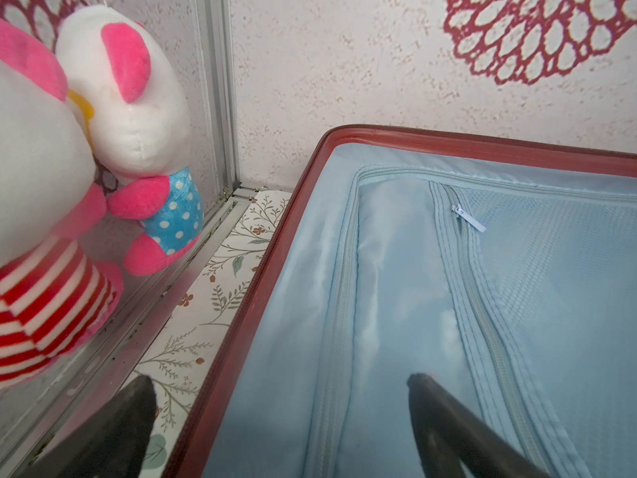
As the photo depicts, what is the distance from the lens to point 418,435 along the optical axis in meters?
0.09

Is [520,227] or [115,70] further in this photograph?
[520,227]

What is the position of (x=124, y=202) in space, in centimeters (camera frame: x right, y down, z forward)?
(-16.1, -2.8, 20.4)

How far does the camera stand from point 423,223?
198 millimetres

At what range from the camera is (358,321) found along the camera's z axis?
0.15 meters

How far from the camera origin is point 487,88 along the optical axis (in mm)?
346

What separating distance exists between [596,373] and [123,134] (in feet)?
0.95

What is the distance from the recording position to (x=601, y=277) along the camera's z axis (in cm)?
16.9

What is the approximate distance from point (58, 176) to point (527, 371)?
0.25m

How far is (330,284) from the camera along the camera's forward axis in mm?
159

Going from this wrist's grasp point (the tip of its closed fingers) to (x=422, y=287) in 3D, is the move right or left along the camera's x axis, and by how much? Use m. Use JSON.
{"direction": "right", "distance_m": 0.069}

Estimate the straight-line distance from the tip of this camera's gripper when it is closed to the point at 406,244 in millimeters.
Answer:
118

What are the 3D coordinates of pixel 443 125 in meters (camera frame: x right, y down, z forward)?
(0.163, -0.142, 0.376)

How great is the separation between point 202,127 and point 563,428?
435 millimetres

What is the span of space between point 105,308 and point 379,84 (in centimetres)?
37.7

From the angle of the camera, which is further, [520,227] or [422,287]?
[520,227]

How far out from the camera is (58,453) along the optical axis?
56 millimetres

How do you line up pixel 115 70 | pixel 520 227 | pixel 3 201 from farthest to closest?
pixel 520 227 → pixel 115 70 → pixel 3 201

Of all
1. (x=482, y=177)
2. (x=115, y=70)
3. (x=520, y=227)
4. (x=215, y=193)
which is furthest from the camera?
(x=215, y=193)

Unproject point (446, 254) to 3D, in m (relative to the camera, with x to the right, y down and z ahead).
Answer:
(0.079, 0.009, 0.177)

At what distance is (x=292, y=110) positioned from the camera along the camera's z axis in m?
0.40

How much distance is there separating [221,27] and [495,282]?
41.6 centimetres

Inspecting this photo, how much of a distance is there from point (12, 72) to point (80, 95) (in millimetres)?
48

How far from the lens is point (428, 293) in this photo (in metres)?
0.16

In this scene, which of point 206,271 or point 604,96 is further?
point 604,96

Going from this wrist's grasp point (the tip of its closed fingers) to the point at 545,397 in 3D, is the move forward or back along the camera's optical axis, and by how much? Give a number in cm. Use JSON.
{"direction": "forward", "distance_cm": 3.2}

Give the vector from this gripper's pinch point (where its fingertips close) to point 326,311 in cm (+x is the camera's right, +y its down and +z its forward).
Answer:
(1.4, -1.1, 5.9)
